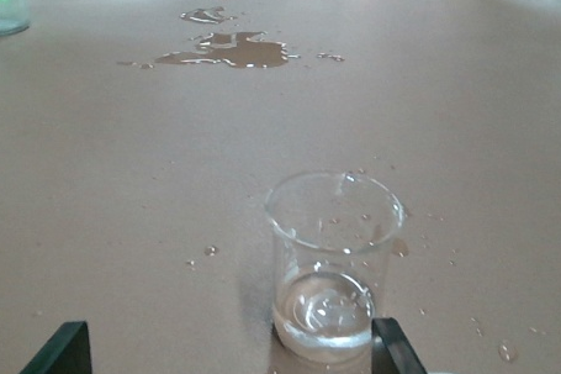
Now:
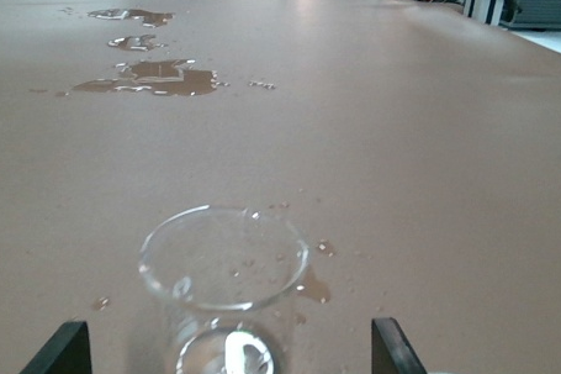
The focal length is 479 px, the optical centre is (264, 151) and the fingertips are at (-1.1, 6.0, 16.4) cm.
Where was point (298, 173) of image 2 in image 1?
[373, 142]
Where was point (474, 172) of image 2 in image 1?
[542, 143]
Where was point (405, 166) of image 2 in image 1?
[473, 136]
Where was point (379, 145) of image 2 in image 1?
[448, 116]
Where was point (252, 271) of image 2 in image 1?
[343, 225]
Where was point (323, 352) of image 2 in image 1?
[404, 297]
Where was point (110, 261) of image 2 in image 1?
[213, 215]
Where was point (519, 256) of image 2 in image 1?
out of view
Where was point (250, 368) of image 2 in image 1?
[345, 305]
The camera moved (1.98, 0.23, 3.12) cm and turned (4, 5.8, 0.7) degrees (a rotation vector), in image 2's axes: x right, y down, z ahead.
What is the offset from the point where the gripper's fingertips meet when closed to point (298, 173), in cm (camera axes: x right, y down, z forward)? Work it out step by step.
Same point in image 1: (373, 142)
Lens distortion: small
With the camera's turn undone = (373, 142) rotated by (-4, -5.8, -0.7) degrees = (323, 174)
Parallax in x = 323 − 298 = 25 px
Pixels from centre = 323 − 264 = 59 px
Depth = (focal length × move right − pixels from centre × move ahead) / parallax = (479 × 1.98 − 59 × 3.12) / 25 = (948.42 − 184.08) / 25 = 764.34 / 25 = 30.6 cm
Right of the camera = (x − centre x) × depth / focal length = (298 − 264) × 30.6 / 479 = 2.2 cm
Down from the camera = (y − centre y) × depth / focal length = (173 − 151) × 30.6 / 479 = 1.4 cm
From the fingertips = (right, down, depth) − fingertips = (2.2, 1.4, 30.6) − (-1.1, 6.0, 16.4) = (3.3, -4.6, 14.2) cm
Would closing now pinch that exact spot? no
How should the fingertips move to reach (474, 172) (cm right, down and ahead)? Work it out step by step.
Same point in image 1: (542, 143)
Lens distortion: small
With the camera's turn undone = (542, 143) rotated by (-4, -5.8, -0.7) degrees = (481, 173)
Parallax in x = 481 − 474 = 7 px, too small to triangulate
Depth by eye ≈ 32.3 cm
Right of the camera = (x − centre x) × depth / focal length = (474 − 264) × 32.3 / 479 = 14.2 cm
Down from the camera = (y − centre y) × depth / focal length = (172 − 151) × 32.3 / 479 = 1.4 cm
From the fingertips = (right, down, depth) − fingertips = (14.2, 1.4, 32.3) − (-1.1, 6.0, 16.4) = (15.3, -4.6, 15.9) cm
Would closing now pinch that exact spot? no
